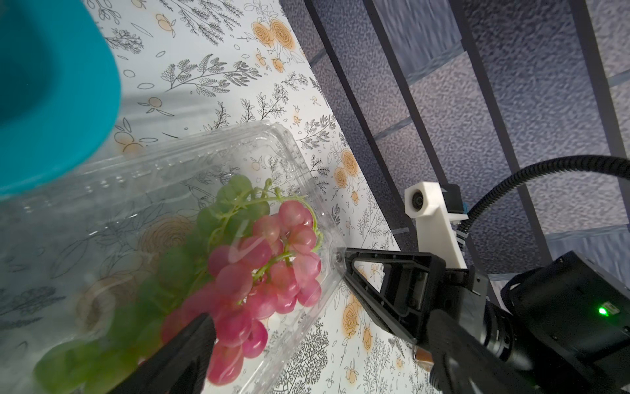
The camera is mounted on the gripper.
Query: Horizontal and vertical move so the jaws point at the container seen at 293,161?
(A) left 29 mm, then up 4 mm
(B) right 29 mm, then up 4 mm
Result: A
Query: In the approach direction, what's the distance between the fingertips and the container seen at 293,161?
(A) 1020 mm
(B) 331 mm
(C) 189 mm
(D) 581 mm
Result: C
